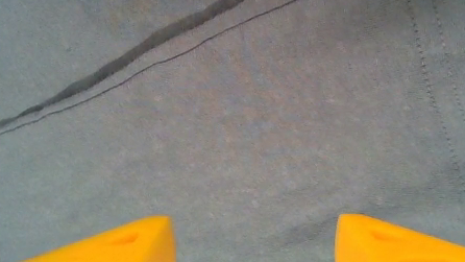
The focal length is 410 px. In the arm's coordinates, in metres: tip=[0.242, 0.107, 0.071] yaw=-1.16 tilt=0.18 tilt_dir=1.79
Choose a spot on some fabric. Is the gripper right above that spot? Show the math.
Fabric: pixel (245, 33)
Spot straight below the gripper: (282, 108)
Error right in the picture ≈ -0.014 m
Error up in the picture ≈ 0.028 m
Picture right, in the arm's axes = (cos(yaw), sin(yaw)) = (cos(-1.16), sin(-1.16)) = (0.399, -0.917)
Picture up, in the arm's axes = (-sin(yaw), cos(yaw)) = (0.917, 0.399)
Move = error right × picture right + error up × picture up = -0.014 × (0.399, -0.917) + 0.028 × (0.917, 0.399) = (0.020, 0.024) m
Goal = tip + move = (0.242, 0.107) + (0.020, 0.024) = (0.262, 0.131) m
Distance to move = √(0.020² + 0.024²) = 0.031 m
Lined up (within 0.02 m)? 0.031 ≥ 0.02, so no
